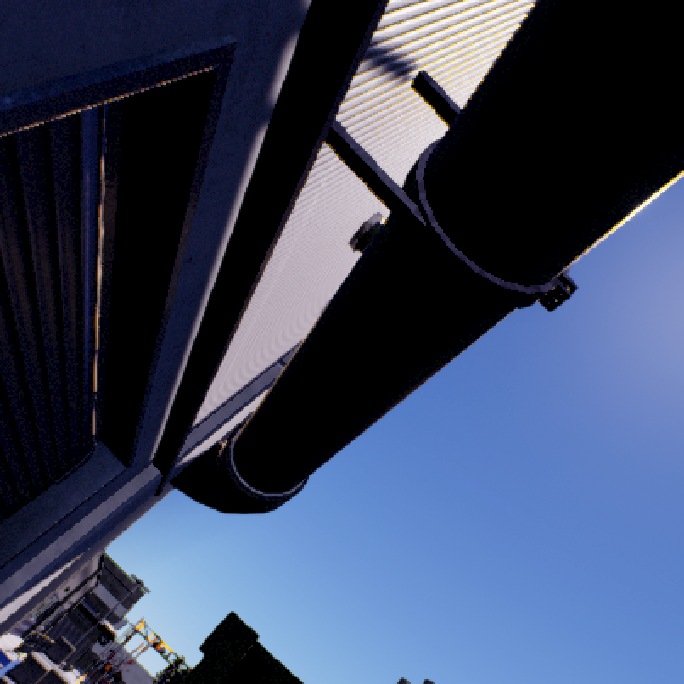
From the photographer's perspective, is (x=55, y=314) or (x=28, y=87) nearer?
(x=28, y=87)

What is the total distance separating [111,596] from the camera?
183 feet

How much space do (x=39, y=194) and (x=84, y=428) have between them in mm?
3163

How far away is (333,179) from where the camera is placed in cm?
410

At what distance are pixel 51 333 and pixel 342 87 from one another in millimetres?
2174

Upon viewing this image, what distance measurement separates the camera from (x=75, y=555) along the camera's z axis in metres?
6.69

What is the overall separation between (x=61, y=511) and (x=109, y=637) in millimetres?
59836

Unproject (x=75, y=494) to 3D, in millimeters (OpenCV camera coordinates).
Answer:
(-2790, 1642, 5599)

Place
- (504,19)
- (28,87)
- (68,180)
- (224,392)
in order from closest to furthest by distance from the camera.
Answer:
(28,87), (68,180), (504,19), (224,392)

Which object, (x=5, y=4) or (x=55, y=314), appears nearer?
(x=5, y=4)

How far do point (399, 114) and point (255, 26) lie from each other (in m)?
2.14

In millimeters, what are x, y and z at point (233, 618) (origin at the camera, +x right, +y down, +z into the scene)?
(-505, 1300, 2384)

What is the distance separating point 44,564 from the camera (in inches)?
238

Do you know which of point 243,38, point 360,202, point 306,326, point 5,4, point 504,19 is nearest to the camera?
point 5,4

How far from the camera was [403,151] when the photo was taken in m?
4.95

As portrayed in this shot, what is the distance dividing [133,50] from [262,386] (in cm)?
671

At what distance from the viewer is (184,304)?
371 centimetres

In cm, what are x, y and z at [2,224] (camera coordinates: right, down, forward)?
(-139, -45, 237)

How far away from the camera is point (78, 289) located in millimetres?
3182

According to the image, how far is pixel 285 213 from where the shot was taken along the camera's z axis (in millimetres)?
3051

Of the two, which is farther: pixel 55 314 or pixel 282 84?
pixel 55 314

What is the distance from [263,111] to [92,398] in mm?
3101

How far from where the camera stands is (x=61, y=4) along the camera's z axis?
60.2 inches
